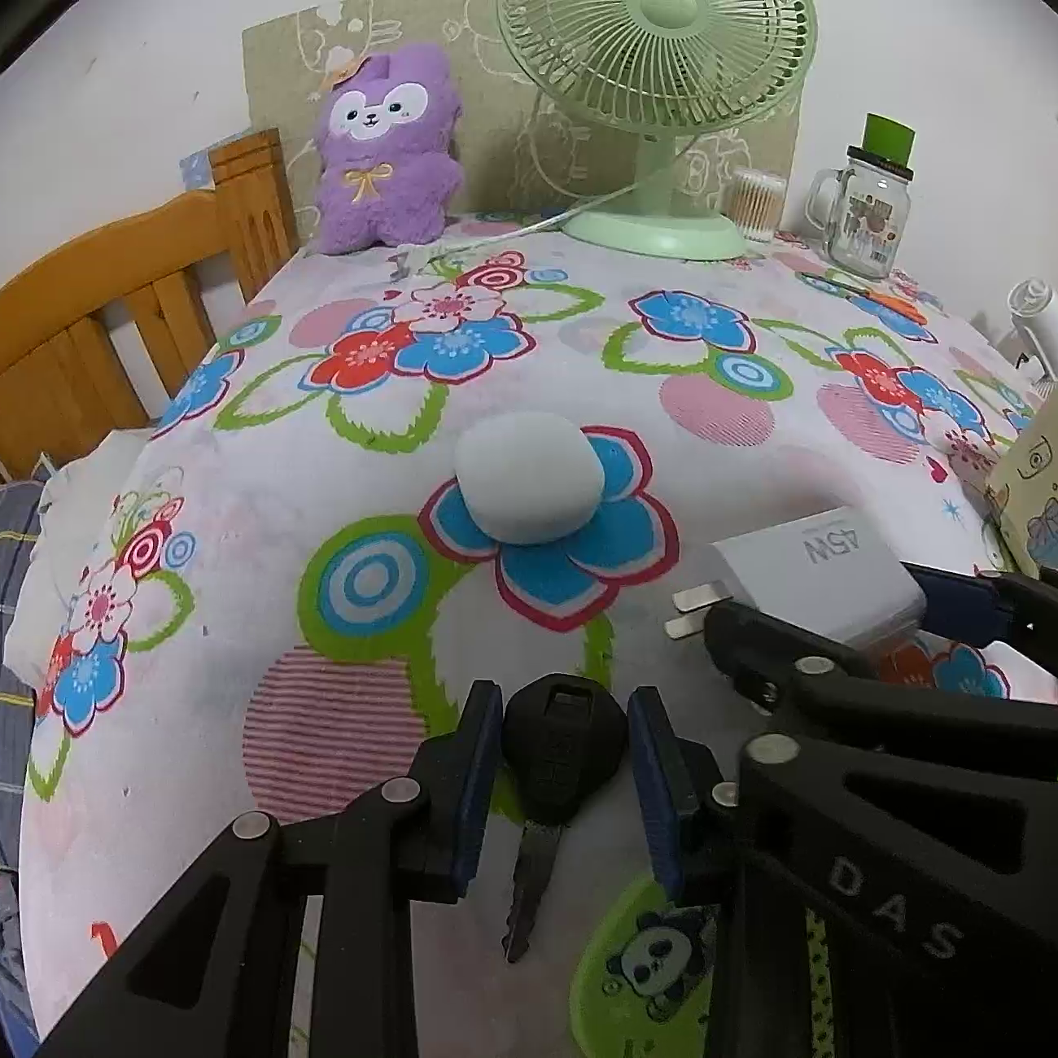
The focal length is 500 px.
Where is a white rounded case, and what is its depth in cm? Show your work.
Position in the image: (528, 487)
Edges: (462, 498), (596, 453)
Apparent size = √((596 − 462)² + (498 − 453)²) = 141 px
Physical size ≈ 4.6 cm
Depth = focal length × physical size / apparent size = 500 × 4.6 / 141 = 16.3 cm
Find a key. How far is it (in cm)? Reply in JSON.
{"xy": [561, 754], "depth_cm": 11.3}
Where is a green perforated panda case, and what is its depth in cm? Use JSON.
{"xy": [649, 973], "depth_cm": 8.1}
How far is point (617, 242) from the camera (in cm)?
33.8
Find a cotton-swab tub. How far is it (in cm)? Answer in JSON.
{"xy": [754, 204], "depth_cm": 37.7}
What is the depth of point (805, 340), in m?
0.260
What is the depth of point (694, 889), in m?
0.061
